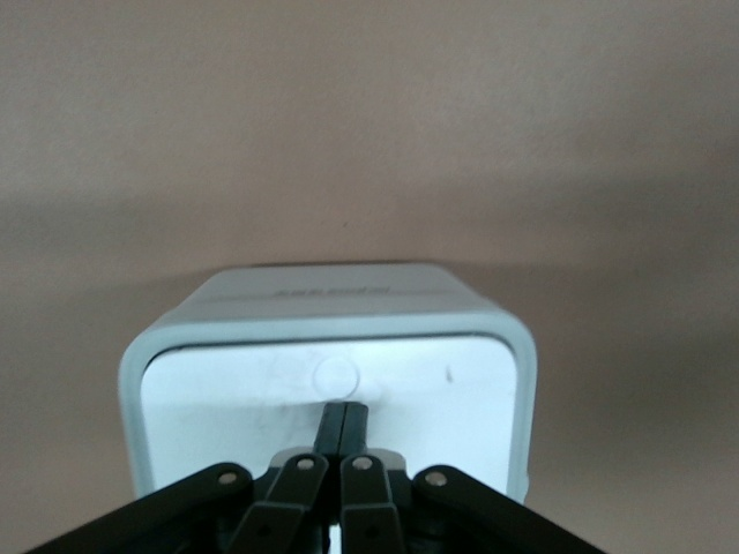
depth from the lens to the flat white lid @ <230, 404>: 0.151 metres.
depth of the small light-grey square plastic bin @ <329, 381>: 0.152 metres.
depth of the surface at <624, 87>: 0.257 metres.
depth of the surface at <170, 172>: 0.246 metres.
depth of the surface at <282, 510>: 0.092 metres.
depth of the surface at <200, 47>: 0.232 metres.
